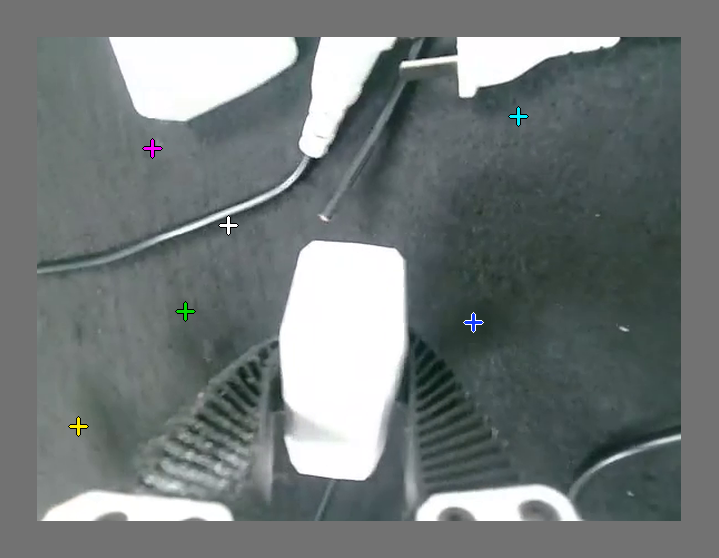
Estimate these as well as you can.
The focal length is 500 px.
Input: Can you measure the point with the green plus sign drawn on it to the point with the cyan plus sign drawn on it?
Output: 128 millimetres.
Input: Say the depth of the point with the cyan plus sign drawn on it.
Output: 138 millimetres.
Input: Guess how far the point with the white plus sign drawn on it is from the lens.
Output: 172 millimetres.
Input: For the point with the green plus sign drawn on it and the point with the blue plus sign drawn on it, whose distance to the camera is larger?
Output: The point with the green plus sign drawn on it.
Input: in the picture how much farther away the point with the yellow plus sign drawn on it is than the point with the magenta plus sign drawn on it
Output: 36 millimetres.
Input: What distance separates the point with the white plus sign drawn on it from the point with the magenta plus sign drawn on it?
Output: 38 millimetres.
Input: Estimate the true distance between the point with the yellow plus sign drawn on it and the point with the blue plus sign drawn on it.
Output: 169 millimetres.
